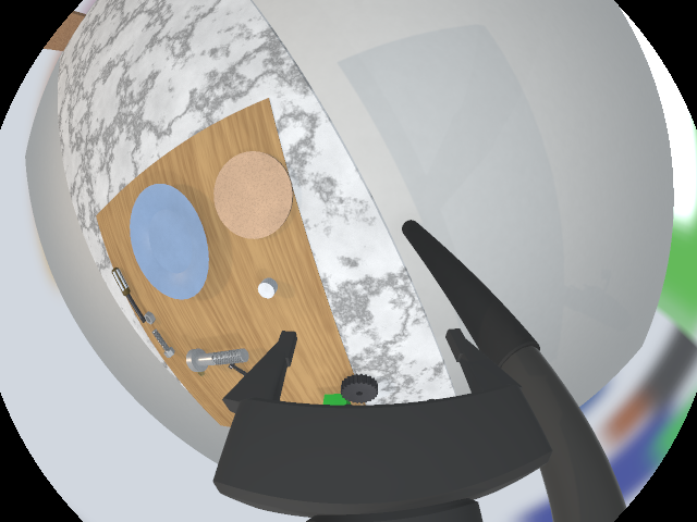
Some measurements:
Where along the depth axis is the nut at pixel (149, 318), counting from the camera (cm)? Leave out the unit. 28.2
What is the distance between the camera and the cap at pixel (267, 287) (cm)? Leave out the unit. 24.2
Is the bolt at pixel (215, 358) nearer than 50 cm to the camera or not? Yes
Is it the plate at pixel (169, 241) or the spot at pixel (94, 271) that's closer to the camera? plate at pixel (169, 241)
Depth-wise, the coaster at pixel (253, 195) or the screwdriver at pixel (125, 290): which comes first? coaster
